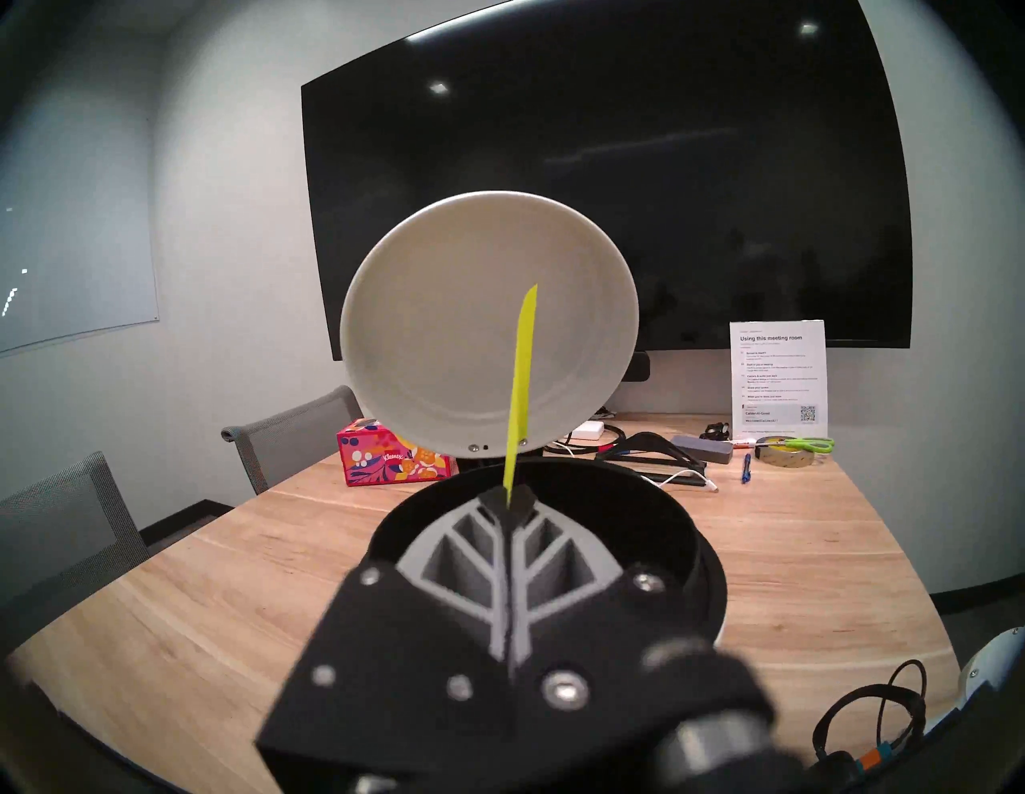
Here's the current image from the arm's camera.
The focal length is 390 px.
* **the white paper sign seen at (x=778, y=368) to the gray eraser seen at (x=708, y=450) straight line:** 26.3 cm.
